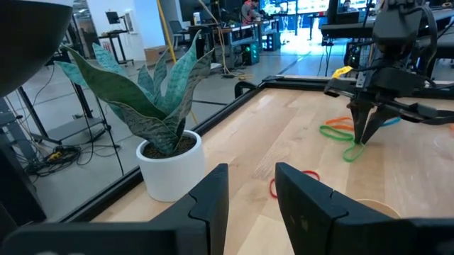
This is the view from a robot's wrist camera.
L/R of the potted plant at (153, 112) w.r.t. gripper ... left
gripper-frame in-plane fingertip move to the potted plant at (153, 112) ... 10.4 cm left / 2.2 cm down
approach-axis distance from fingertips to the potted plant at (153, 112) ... 17.7 cm
